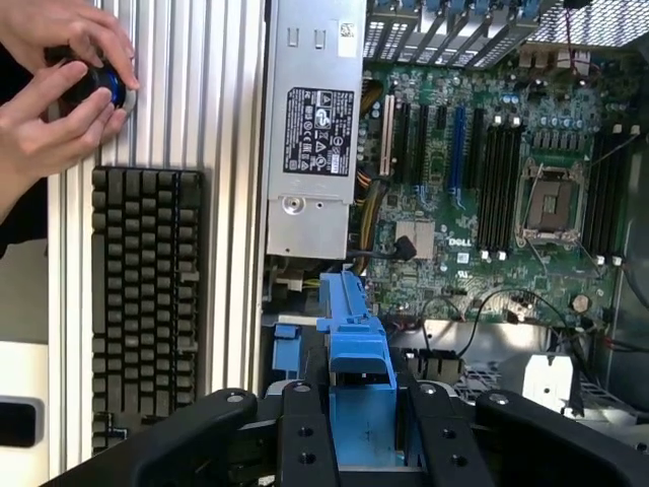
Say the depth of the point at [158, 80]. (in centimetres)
46.1 cm
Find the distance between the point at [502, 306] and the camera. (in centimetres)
47.5 cm
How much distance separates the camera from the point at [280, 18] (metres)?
0.294 m
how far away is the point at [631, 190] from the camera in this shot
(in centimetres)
45.8 cm
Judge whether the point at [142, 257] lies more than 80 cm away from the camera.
no
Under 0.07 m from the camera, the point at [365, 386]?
no
